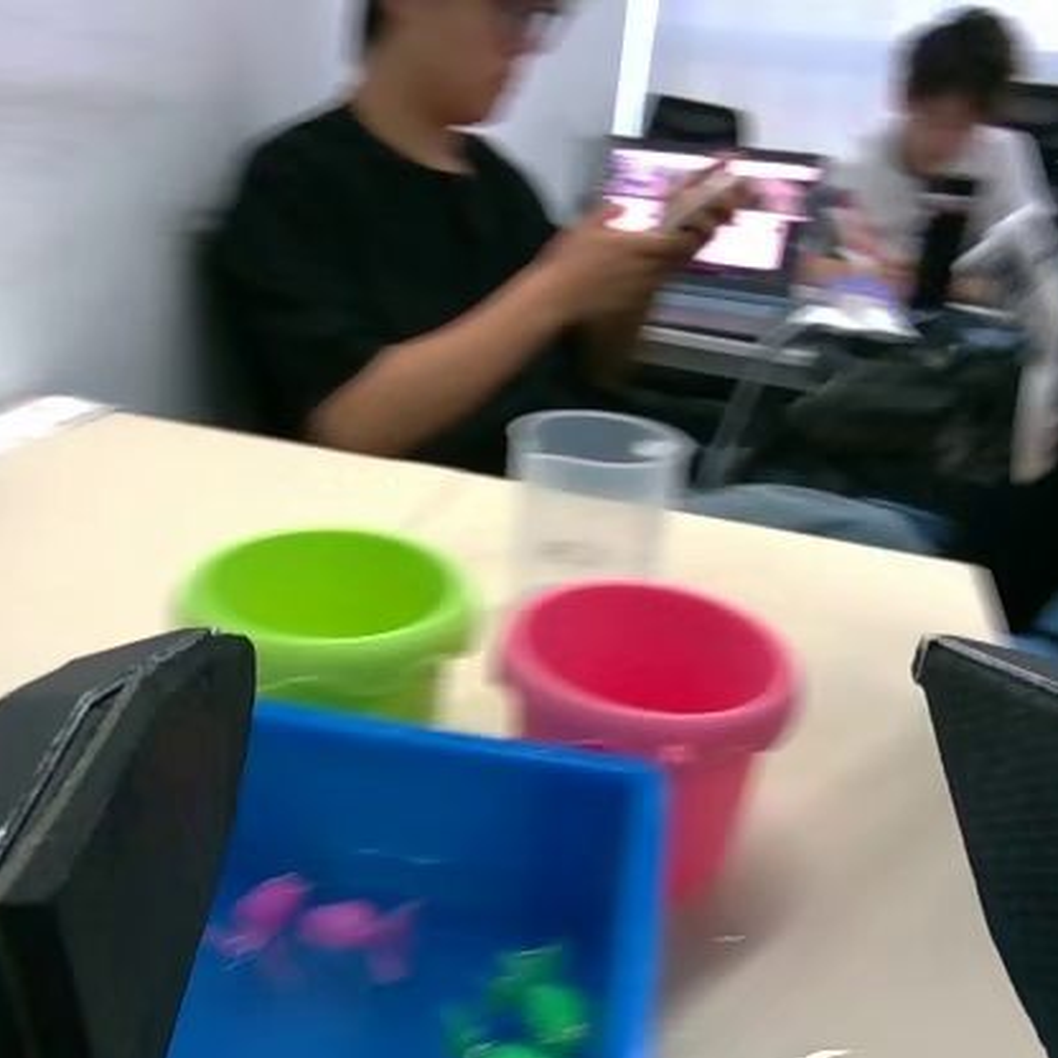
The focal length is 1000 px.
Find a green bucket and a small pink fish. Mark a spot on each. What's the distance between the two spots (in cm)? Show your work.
Green bucket: at (377, 647), depth ≈ 37.6 cm
Small pink fish: at (354, 927), depth ≈ 34.1 cm
Gap in the image plane ≈ 9.4 cm
Depth gap = 37.6 - 34.1 = 3.5 cm
Distance = sqrt(gap in the image plane^2 + depth gap^2) = sqrt(9.4^2 + 3.5^2) = 10.0 cm
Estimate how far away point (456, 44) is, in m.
0.941
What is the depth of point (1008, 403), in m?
0.420
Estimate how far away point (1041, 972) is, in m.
0.080
